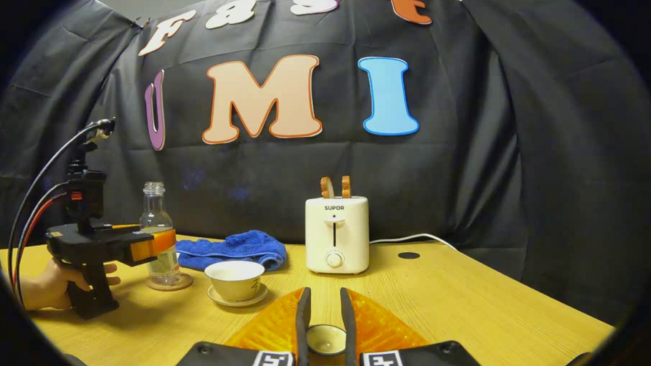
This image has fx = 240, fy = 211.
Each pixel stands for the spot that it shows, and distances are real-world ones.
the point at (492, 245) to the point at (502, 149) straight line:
35.9cm.
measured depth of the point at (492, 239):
58.5cm.
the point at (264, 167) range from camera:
66.3cm.
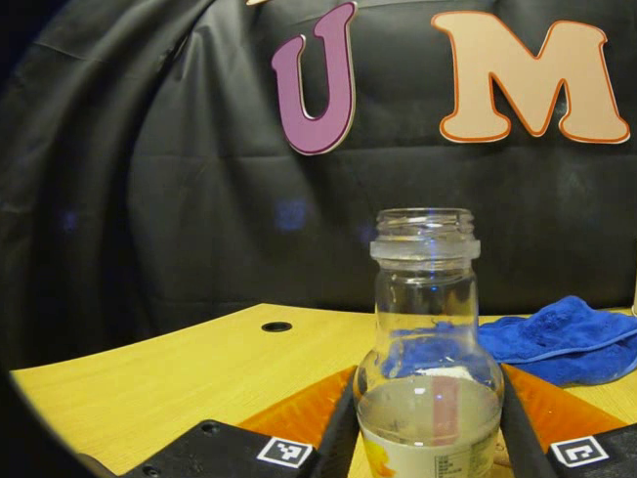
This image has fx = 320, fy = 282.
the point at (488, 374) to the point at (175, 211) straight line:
75.9cm.
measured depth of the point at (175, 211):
71.2cm.
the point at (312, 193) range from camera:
57.3cm.
